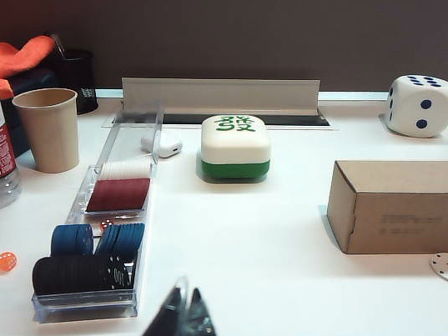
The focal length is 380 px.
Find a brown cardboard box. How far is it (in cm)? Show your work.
Pixel: (391, 207)
Edges: (404, 161), (404, 253)
Span in the image = 253 − 161 = 92 px
Real span ≈ 8.9 cm
Depth = focal length × real span / span in the image = 380 × 8.9 / 92 = 36.8 cm
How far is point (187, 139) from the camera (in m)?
0.588
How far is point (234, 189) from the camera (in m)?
0.458
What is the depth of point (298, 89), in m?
0.705
